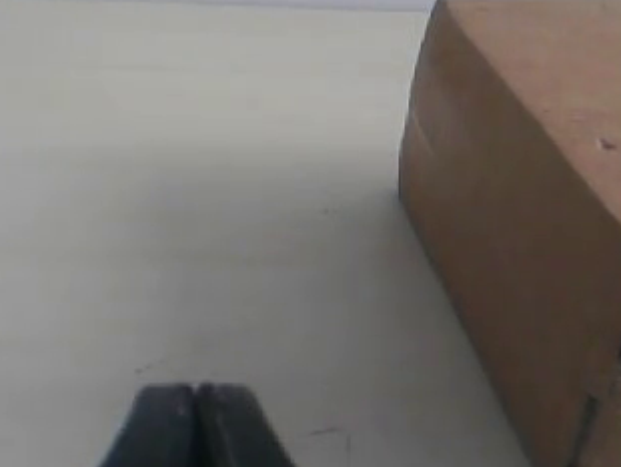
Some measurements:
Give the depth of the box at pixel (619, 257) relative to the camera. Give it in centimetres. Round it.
Estimated at 30 centimetres.

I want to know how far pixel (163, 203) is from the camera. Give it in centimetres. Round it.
The depth is 46 centimetres.

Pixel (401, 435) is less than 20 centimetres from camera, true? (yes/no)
No

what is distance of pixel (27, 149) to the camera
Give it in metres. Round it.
Looks like 0.49 metres.

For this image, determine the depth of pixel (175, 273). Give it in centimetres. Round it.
Approximately 42 centimetres.

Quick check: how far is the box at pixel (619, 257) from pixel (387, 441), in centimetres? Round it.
Somewhere around 11 centimetres.

